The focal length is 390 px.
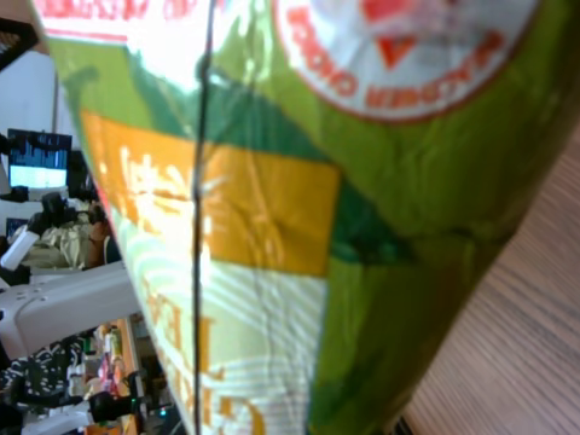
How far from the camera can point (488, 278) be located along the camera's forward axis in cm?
33.6

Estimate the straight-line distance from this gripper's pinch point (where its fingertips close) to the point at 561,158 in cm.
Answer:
29.6

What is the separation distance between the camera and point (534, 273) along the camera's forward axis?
1.005 feet

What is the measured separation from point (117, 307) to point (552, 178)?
428 millimetres

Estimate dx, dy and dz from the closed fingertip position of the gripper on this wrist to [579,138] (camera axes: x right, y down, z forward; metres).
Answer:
(0.211, -0.091, 0.190)

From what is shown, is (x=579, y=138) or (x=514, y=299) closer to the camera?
(x=579, y=138)

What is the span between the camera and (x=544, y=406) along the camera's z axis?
7.2 cm

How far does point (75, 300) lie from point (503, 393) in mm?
417

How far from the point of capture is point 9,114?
2895mm

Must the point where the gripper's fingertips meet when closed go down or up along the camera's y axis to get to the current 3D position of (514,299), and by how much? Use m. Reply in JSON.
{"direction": "down", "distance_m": 0.031}

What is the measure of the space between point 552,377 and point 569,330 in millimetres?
38

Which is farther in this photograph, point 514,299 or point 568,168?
point 514,299

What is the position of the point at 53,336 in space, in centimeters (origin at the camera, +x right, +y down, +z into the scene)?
(-24.2, 12.2, 39.2)

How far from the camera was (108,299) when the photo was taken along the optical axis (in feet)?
1.37

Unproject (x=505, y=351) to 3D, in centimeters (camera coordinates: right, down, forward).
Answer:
(17.5, 10.9, 32.2)

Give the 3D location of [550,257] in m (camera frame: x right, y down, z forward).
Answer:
(0.195, 0.030, 0.297)

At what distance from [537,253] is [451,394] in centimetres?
15.1

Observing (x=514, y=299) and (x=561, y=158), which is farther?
(x=514, y=299)

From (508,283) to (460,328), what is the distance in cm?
6.1

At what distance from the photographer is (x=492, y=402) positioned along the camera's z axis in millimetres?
88

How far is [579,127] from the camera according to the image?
28.5 cm

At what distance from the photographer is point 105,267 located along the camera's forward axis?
44.5 cm

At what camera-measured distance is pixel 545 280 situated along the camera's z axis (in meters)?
0.30

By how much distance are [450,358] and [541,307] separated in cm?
9.8
